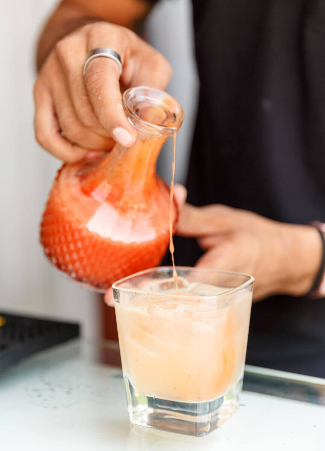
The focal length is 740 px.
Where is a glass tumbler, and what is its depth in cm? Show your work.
Pixel: (183, 346)
Edge pixels: (180, 432), (186, 268)
Span in the image = sqrt((186 - 180)^2 + (432 - 268)^2) = 164 px
Real span ≈ 9.1 cm
Distance = focal length * real span / span in the image = 740 * 9.1 / 164 = 41.1 cm
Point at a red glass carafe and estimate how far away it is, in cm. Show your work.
Pixel: (114, 200)
Edge pixels: (76, 279), (165, 93)
Span in the image = sqrt((165 - 76)^2 + (279 - 93)^2) = 206 px
Real span ≈ 12.9 cm
Distance = focal length * real span / span in the image = 740 * 12.9 / 206 = 46.3 cm
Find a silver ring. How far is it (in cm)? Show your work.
Pixel: (103, 53)
Edge pixels: (87, 56), (120, 56)
Span in the image = 120 - 87 = 33 px
Real span ≈ 2.1 cm
Distance = focal length * real span / span in the image = 740 * 2.1 / 33 = 47.1 cm
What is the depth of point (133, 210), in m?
0.46
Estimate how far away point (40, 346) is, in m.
0.54
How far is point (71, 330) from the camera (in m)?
0.58
